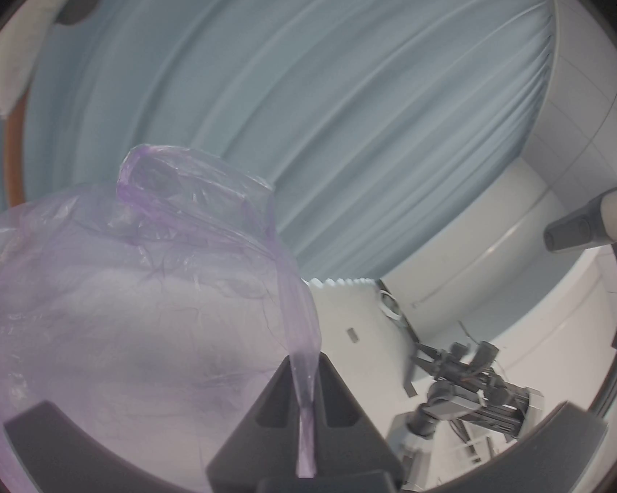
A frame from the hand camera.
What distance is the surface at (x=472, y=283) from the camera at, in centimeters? Around 185.4 centimeters.
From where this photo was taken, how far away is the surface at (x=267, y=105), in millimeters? Around 351 millimeters.
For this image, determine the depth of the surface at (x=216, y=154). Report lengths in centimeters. Around 37.8 centimeters.
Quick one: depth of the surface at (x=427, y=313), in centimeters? Around 208.6 centimeters.
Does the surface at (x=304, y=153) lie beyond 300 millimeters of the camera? Yes.
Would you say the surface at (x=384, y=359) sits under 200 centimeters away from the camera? Yes.
